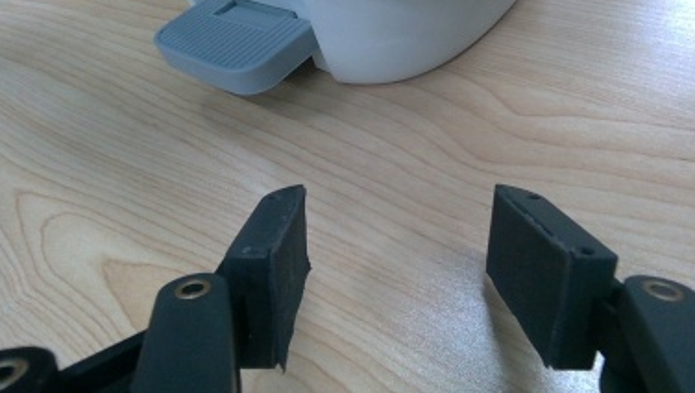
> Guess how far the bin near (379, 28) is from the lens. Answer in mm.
137 millimetres
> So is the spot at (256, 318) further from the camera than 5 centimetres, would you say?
yes
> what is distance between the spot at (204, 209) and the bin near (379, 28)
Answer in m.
0.090 metres
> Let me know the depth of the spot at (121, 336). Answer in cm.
12.8 centimetres
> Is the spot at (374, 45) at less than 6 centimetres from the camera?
no
